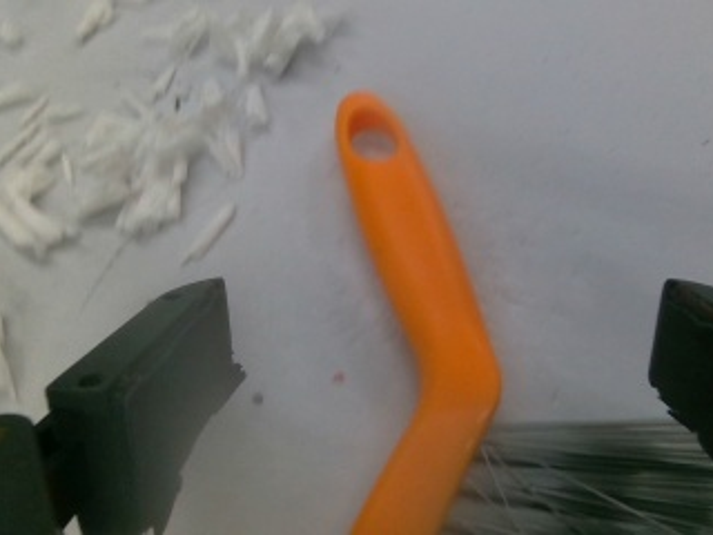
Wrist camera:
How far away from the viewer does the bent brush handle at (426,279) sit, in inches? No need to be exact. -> 5 inches
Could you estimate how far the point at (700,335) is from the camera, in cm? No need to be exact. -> 7 centimetres
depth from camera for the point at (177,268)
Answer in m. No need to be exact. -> 0.15 metres
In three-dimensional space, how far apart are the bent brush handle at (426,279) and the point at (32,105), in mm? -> 173 millimetres
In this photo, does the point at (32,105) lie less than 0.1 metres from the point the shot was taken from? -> No
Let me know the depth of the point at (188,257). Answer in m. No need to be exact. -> 0.15 metres
